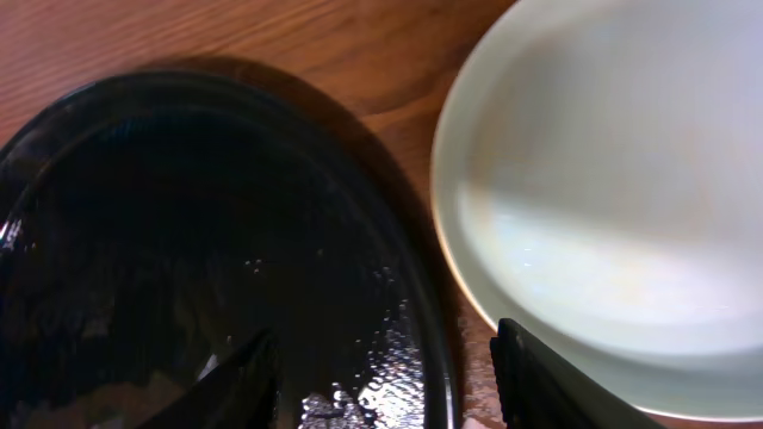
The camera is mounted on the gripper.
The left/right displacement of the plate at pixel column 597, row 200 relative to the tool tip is 100 millimeters to the right.
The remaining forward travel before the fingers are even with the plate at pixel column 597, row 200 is 91 millimeters.
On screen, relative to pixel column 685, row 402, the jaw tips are higher.
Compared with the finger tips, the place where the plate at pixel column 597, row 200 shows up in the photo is higher.
